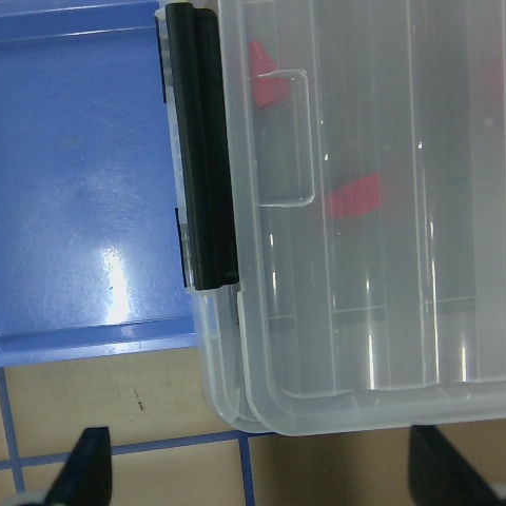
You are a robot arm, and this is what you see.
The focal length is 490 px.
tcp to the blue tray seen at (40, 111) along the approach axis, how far Roughly 32.5 centimetres
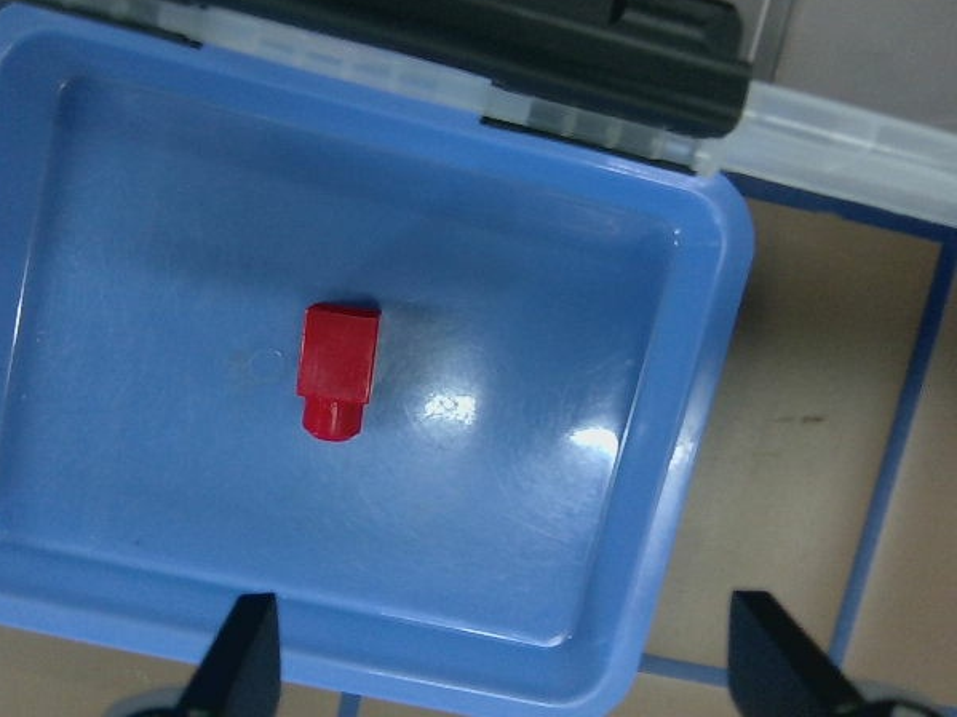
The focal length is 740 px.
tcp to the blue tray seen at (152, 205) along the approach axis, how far Roughly 17.8 centimetres
